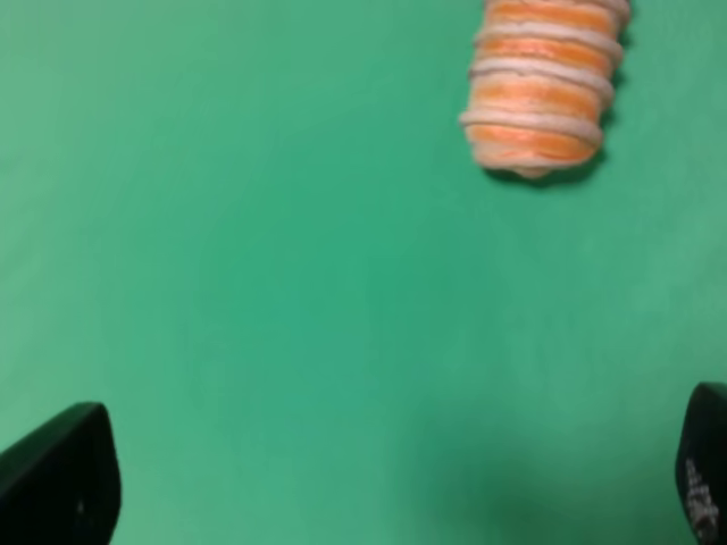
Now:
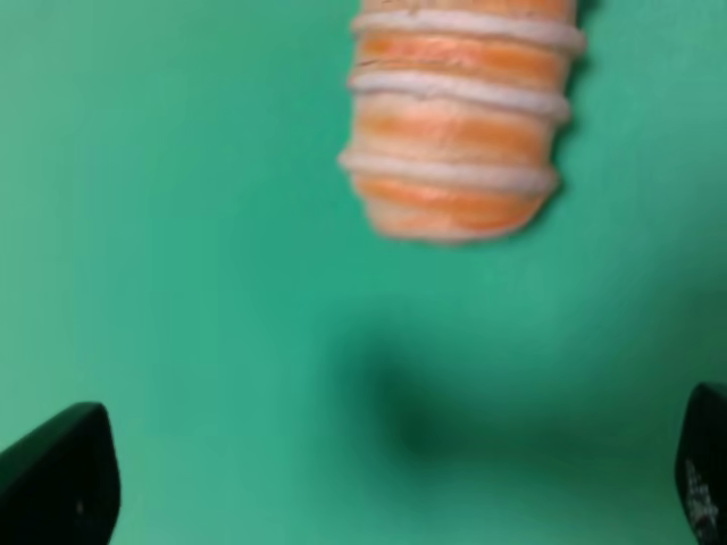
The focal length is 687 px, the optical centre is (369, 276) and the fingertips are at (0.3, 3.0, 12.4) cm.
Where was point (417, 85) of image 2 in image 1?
[519, 66]
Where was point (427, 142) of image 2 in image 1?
[523, 102]
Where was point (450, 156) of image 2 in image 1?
[537, 109]
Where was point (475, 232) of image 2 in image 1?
[550, 161]
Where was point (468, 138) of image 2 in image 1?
[549, 100]
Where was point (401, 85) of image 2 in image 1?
[508, 66]
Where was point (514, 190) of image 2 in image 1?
[577, 134]
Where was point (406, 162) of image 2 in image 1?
[507, 114]
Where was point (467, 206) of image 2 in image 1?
[546, 143]
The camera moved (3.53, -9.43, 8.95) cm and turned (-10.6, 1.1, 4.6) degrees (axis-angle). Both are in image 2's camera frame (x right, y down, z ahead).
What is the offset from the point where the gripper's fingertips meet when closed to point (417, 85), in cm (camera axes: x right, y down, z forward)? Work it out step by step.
Match in image 1: (519, 66)
Lens distortion: small
Without the rotation = (519, 66) rotated by (10.6, -1.1, -4.6) degrees = (493, -94)
Disparity in y = -94 - 85 = -179 px
Pixels from centre = -94 - 276 = -370 px
Depth = (focal length * move down - pixels from centre * move ahead) / disparity = (687 * (-9.43) - (-370) * 8.95) / (-179) = (-6478.41 - (-3311.5)) / (-179) = -3166.91 / (-179) = 17.7 cm
Right of the camera = (x - centre x) * depth / focal length = (417 - 369) * 17.7 / 687 = 1.2 cm
Down from the camera = (y - centre y) * depth / focal length = (85 - 276) * 17.7 / 687 = -4.9 cm
Offset = (right, down, depth) - fingertips = (1.2, -4.9, 17.7) - (0.3, 3.0, 12.4) = (0.9, -7.9, 5.3) cm
Between the fingers? no
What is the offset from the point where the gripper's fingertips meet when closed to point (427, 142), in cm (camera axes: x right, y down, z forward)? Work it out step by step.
Match in image 1: (523, 102)
Lens distortion: small
Without the rotation = (523, 102) rotated by (10.6, -1.1, -4.6) degrees = (499, -53)
Disparity in y = -53 - 142 = -195 px
Pixels from centre = -53 - 276 = -329 px
Depth = (focal length * move down - pixels from centre * move ahead) / disparity = (687 * (-9.43) - (-329) * 8.95) / (-195) = (-6478.41 - (-2944.55)) / (-195) = -3533.86 / (-195) = 18.1 cm
Right of the camera = (x - centre x) * depth / focal length = (427 - 369) * 18.1 / 687 = 1.5 cm
Down from the camera = (y - centre y) * depth / focal length = (142 - 276) * 18.1 / 687 = -3.5 cm
Offset = (right, down, depth) - fingertips = (1.5, -3.5, 18.1) - (0.3, 3.0, 12.4) = (1.2, -6.5, 5.7) cm
Between the fingers? no
